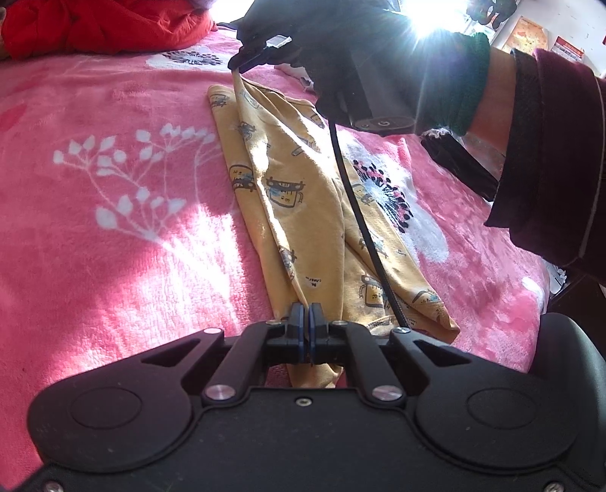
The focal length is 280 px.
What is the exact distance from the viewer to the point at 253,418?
2.03 inches

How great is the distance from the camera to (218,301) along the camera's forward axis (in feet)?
0.485

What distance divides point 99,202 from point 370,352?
0.579 ft

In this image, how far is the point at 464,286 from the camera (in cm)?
28.8

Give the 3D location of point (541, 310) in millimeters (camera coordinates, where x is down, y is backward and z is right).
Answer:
(109, -331, 387)

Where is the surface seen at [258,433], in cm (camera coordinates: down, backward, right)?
(3.8, -4.7, -0.9)

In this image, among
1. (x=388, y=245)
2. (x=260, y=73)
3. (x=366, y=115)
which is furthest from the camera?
(x=260, y=73)

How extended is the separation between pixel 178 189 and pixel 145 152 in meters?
0.051

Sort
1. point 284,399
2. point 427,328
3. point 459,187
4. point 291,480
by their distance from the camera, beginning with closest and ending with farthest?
point 291,480 → point 284,399 → point 427,328 → point 459,187

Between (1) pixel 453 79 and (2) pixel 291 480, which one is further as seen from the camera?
(1) pixel 453 79

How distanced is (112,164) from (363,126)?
18.4cm

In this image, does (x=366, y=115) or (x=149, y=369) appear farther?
(x=366, y=115)

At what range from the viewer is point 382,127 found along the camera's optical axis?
175mm

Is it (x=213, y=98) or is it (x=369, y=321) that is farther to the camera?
(x=213, y=98)

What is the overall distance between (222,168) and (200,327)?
0.138 m

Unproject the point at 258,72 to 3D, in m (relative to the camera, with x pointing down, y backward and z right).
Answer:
(-0.300, -0.423, -0.080)

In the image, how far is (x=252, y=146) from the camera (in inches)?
9.27

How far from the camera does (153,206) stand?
16.6 cm

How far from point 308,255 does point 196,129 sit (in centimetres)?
16.4

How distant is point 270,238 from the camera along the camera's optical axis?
0.621ft

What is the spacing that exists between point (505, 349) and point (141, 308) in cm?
34.6

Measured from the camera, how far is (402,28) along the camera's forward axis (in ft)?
0.430

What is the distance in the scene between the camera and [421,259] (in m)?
0.275
